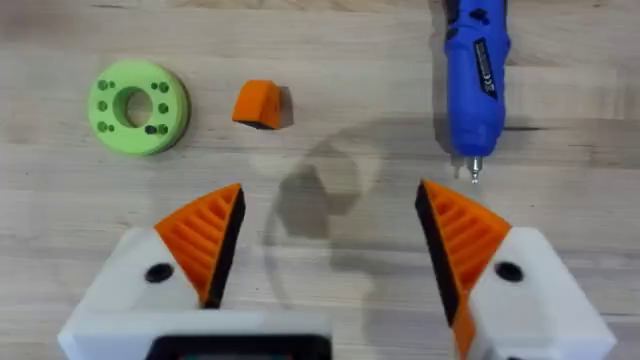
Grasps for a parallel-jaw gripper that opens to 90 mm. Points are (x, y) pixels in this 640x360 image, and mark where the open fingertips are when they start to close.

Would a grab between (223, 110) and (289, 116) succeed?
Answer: Yes

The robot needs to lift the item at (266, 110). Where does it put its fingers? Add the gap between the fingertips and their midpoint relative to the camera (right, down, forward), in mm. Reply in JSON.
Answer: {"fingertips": [[230, 100], [283, 102]], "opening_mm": 43, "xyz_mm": [-54, -58, 294]}

